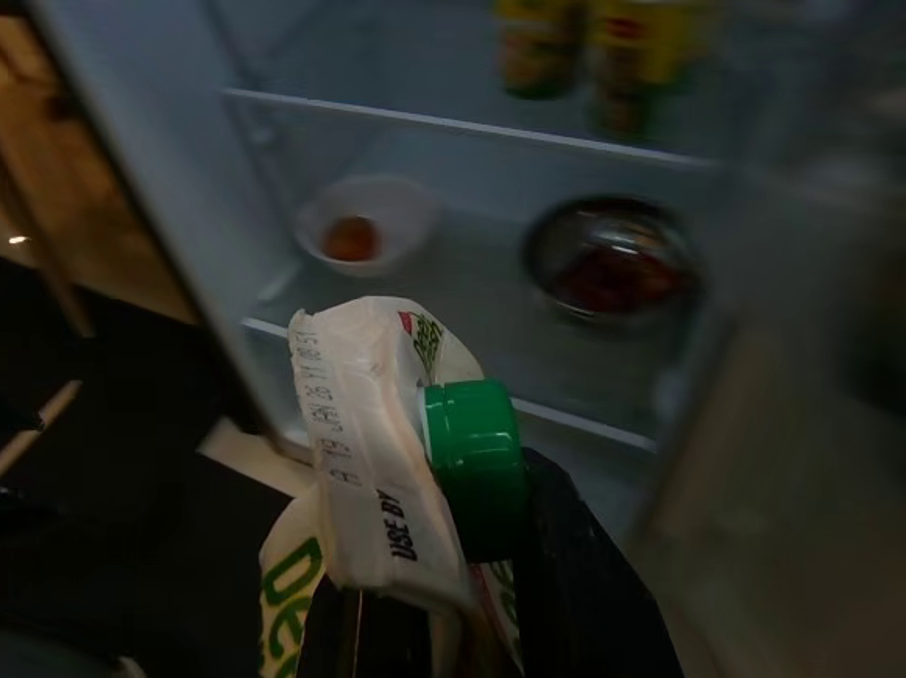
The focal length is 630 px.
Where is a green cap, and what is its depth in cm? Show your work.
Pixel: (474, 465)
Endpoints: (462, 381), (495, 560)
Apparent size = √((495 - 462)² + (560 - 381)²) = 182 px
Actual size ≈ 2.5 cm
Depth = focal length · actual size / apparent size = 630 · 2.5 / 182 = 8.7 cm
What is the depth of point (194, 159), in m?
0.58
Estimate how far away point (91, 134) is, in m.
0.52
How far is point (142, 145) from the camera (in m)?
0.54
